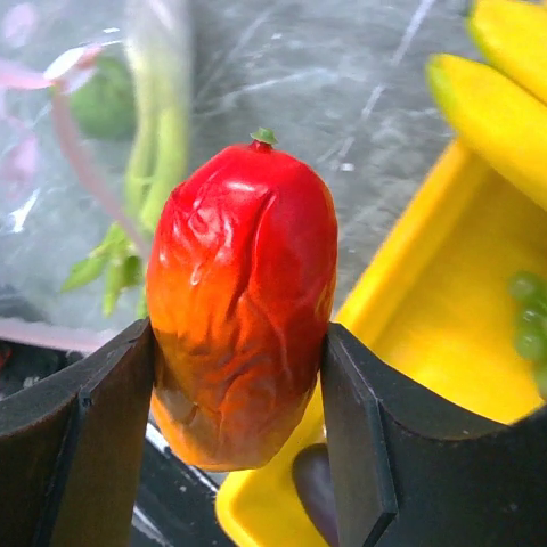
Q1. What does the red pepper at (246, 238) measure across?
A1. 4.8cm

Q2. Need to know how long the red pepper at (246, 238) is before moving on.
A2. 9.2cm

